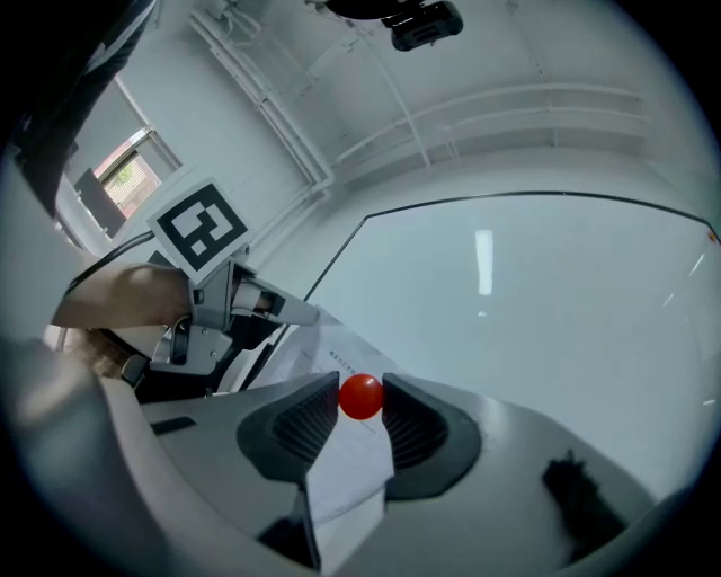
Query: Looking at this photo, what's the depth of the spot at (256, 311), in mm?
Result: The distance between the lens and the spot at (256, 311) is 149 mm.
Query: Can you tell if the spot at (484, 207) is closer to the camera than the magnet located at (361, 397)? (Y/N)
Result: N
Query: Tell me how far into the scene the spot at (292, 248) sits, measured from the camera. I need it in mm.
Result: The distance between the lens and the spot at (292, 248) is 2045 mm.
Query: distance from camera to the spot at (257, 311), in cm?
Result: From the viewpoint of this photo, the spot at (257, 311) is 15.0 cm away.
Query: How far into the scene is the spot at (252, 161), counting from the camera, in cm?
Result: The spot at (252, 161) sits 156.1 cm from the camera.
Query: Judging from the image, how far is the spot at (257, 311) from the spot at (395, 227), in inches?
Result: The direct distance between the spot at (257, 311) and the spot at (395, 227) works out to 17.2 in.
